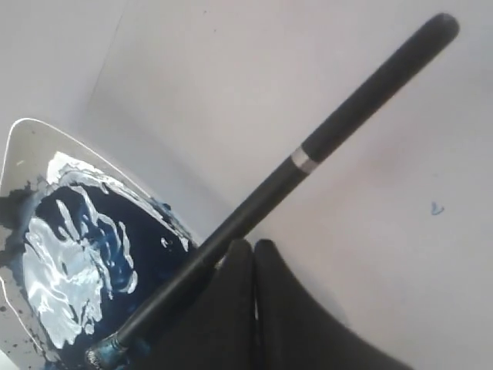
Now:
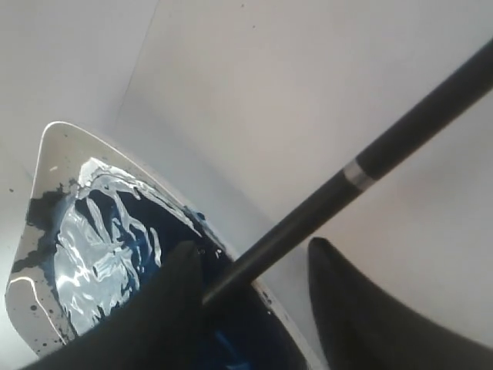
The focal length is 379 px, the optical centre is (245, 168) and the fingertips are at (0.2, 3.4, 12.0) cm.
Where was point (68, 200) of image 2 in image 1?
[36, 198]
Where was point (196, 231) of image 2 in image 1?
[162, 222]
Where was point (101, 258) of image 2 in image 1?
[70, 256]
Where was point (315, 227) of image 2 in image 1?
[269, 209]
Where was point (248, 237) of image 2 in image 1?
[212, 222]
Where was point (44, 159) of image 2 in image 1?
[11, 157]
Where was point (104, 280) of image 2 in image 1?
[74, 277]
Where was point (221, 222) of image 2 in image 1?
[187, 213]
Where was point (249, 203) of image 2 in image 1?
[213, 193]
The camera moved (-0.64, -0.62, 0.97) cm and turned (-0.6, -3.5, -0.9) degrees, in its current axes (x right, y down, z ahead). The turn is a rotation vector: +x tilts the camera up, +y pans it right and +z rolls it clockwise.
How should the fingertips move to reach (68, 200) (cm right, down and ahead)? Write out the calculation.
In image 1: (36, 198)
Lens distortion: small
With the camera's turn undone = (36, 198) rotated by (0.6, 3.5, 0.9) degrees = (65, 190)
Shift in y = 190 - 200 = -10 px
Pixels from centre = 190 - 168 = 22 px
Depth = (focal length × move down - pixels from centre × move ahead) / shift = (379 × (-0.62) - 22 × 0.97) / (-10) = (-234.98 - 21.34) / (-10) = -256.32 / (-10) = 25.6 cm
Right of the camera ≈ -11.8 cm
Down from the camera ≈ 2.2 cm
Offset = (right, down, depth) - fingertips = (-11.8, 2.2, 25.6) - (0.2, 3.4, 12.0) = (-12.0, -1.2, 13.6) cm
Between the fingers? no
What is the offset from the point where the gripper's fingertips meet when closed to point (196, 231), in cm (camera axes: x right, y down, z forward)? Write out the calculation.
In image 1: (162, 222)
Lens distortion: small
With the camera's turn undone = (162, 222) rotated by (0.6, 3.5, 0.9) degrees = (185, 216)
Shift in y = 216 - 231 = -15 px
Pixels from centre = 216 - 168 = 48 px
Depth = (focal length × move down - pixels from centre × move ahead) / shift = (379 × (-0.62) - 48 × 0.97) / (-15) = (-234.98 - 46.56) / (-15) = -281.54 / (-15) = 18.8 cm
Right of the camera = (x - centre x) × depth / focal length = (196 - 245) × 18.8 / 379 = -2.4 cm
Down from the camera = (y - centre y) × depth / focal length = (231 - 168) × 18.8 / 379 = 3.1 cm
Offset = (right, down, depth) - fingertips = (-2.4, 3.1, 18.8) - (0.2, 3.4, 12.0) = (-2.6, -0.3, 6.8) cm
Between the fingers? no
